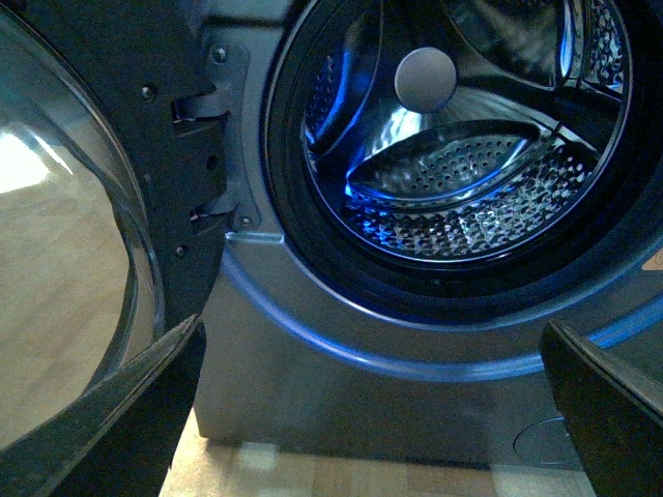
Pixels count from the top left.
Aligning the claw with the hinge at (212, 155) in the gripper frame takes 0.104 m left and 0.029 m down.
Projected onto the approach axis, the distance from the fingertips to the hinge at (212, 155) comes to 0.244 m.
